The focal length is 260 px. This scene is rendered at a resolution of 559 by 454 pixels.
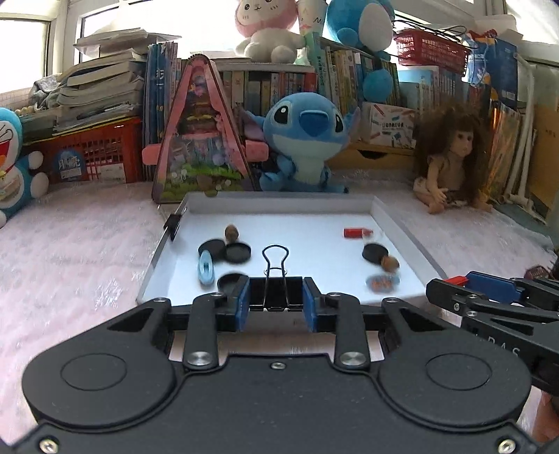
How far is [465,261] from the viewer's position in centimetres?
31.3

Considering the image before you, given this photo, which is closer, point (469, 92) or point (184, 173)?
point (184, 173)

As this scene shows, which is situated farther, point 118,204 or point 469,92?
point 469,92

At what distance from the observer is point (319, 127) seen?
40.1 centimetres

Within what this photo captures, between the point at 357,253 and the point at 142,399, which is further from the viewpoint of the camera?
the point at 357,253

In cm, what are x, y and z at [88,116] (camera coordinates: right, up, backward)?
(-38.5, 21.0, -39.2)

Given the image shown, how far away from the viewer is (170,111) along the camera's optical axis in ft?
1.174

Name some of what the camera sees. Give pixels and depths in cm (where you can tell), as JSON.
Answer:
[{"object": "white tray", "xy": [405, 227]}, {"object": "brown nut", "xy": [231, 232], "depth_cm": 32.2}, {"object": "black clip", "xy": [275, 295], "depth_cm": 14.9}, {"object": "doll", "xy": [450, 163], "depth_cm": 47.2}, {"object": "light blue clip", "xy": [205, 268], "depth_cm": 26.6}, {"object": "blue plush toy", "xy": [304, 139], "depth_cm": 41.0}]

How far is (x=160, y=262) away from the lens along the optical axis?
0.249m

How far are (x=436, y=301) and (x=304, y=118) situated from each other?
334 millimetres

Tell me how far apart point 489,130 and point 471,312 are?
2.384ft

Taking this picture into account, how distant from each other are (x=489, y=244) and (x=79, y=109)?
83.2cm

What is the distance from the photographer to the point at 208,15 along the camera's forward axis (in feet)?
1.747

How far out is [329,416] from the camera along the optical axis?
41 mm

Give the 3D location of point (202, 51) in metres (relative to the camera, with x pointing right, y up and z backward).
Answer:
(-0.206, 0.455, -0.574)

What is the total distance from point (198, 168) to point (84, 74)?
33.5cm

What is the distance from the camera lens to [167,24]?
528mm

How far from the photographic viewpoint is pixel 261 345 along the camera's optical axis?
0.650ft
